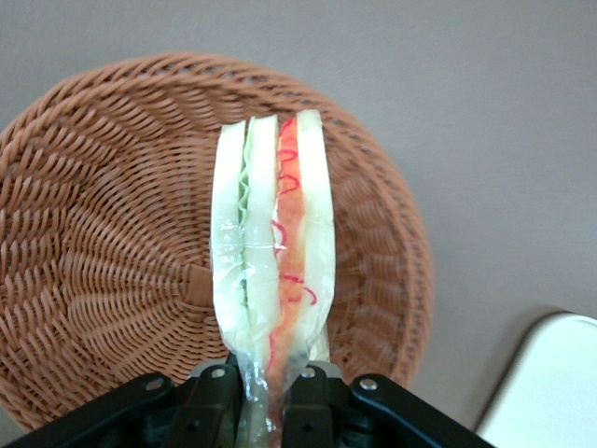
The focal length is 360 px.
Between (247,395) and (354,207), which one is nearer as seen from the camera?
(247,395)

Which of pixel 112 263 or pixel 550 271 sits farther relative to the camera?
pixel 550 271

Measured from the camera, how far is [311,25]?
0.245 metres

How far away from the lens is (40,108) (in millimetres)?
197

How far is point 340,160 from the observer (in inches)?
8.65

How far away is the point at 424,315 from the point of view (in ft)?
0.739

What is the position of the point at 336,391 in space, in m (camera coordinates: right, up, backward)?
(0.011, -0.051, -0.112)

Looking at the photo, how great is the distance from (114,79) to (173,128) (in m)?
0.050

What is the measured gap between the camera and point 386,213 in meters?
0.217

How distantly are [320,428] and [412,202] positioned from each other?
15.4 centimetres

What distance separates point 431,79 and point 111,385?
1.073ft

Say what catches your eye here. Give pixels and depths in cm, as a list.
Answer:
- tray [550,393]: 30.3 cm
- sandwich [272,262]: 12.9 cm

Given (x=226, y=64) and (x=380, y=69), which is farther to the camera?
(x=380, y=69)

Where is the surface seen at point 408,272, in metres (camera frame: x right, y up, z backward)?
(0.065, -0.026, -0.220)

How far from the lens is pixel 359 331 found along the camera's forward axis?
0.267 metres

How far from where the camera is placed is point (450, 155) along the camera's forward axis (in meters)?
0.264

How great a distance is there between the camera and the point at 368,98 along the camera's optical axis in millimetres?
255

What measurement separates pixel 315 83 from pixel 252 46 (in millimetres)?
50
